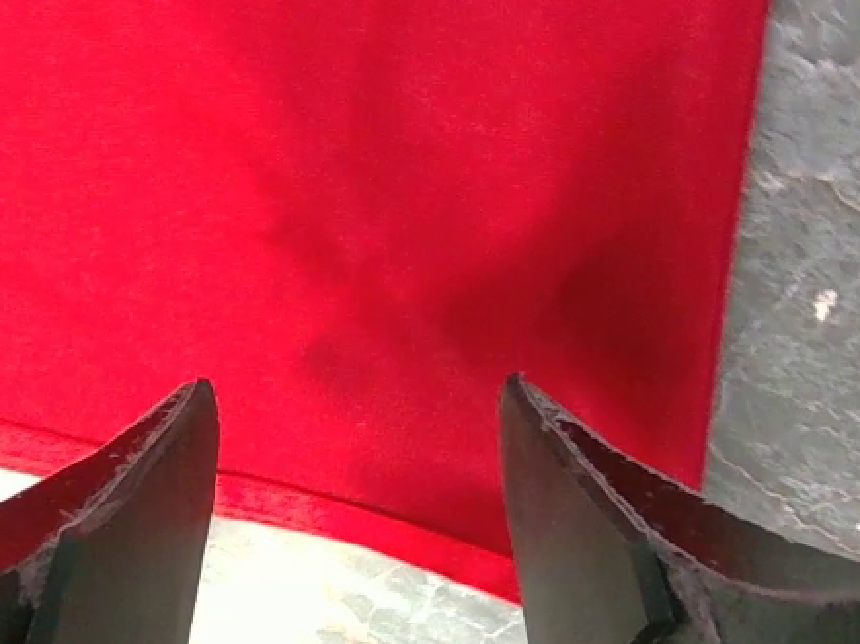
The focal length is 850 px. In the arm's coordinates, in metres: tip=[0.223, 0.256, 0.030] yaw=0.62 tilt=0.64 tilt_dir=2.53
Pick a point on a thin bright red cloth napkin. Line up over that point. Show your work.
Thin bright red cloth napkin: at (258, 112)
Where the gripper would land: (388, 352)
Error right in the image: about -0.026 m
Error up in the image: about 0.048 m
Image right, in the arm's axes = (cos(yaw), sin(yaw)) = (cos(0.62), sin(0.62)) = (0.814, 0.581)
Image up, in the arm's axes = (-sin(yaw), cos(yaw)) = (-0.581, 0.814)
Move = error right * image right + error up * image up = -0.026 * (0.814, 0.581) + 0.048 * (-0.581, 0.814) = (-0.049, 0.024) m
Goal = tip + move = (0.223, 0.256) + (-0.049, 0.024) = (0.174, 0.280) m
Length of the move = sqrt((-0.049)^2 + 0.024^2) = 0.055 m
Already lined up (within 0.02 m)? 0.055 >= 0.02, so no
